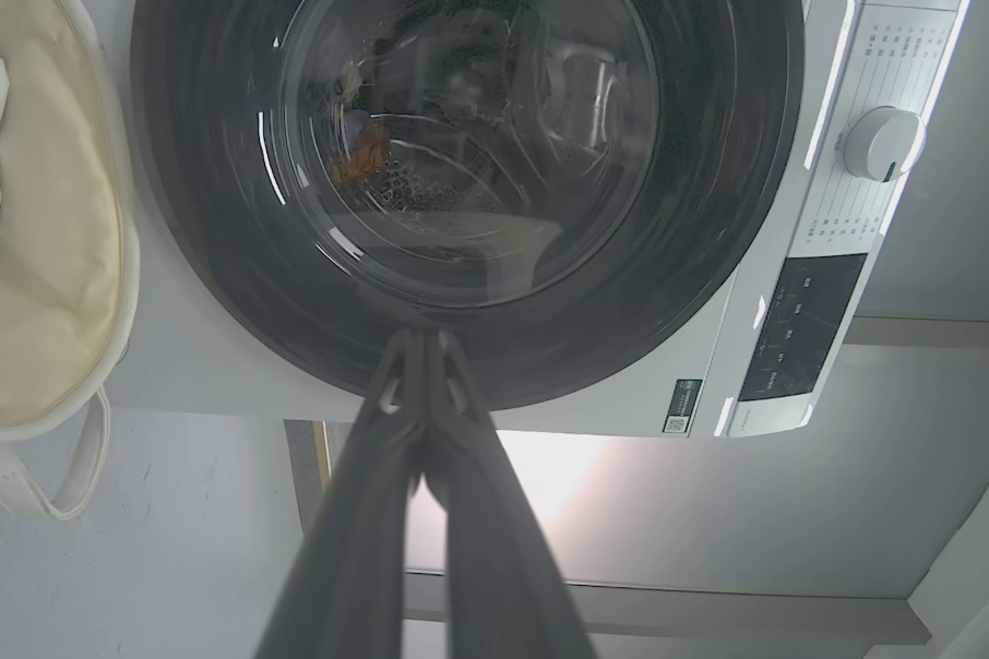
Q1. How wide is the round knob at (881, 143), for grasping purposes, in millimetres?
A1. 42 millimetres

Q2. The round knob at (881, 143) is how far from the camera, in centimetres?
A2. 35.6 centimetres

